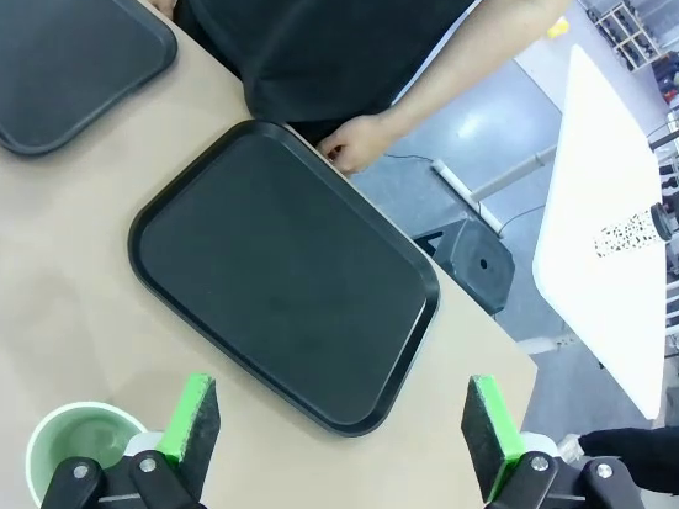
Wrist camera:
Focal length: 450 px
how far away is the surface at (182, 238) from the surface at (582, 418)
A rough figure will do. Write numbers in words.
Two hundred thirty centimetres.
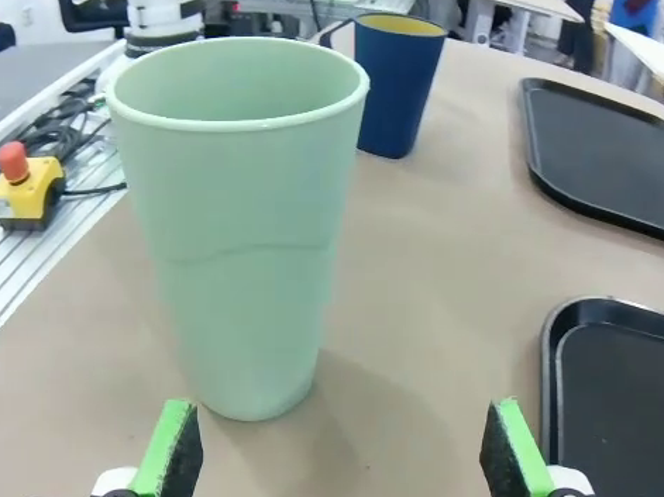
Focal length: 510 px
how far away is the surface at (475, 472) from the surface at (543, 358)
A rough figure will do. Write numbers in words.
Eight centimetres.
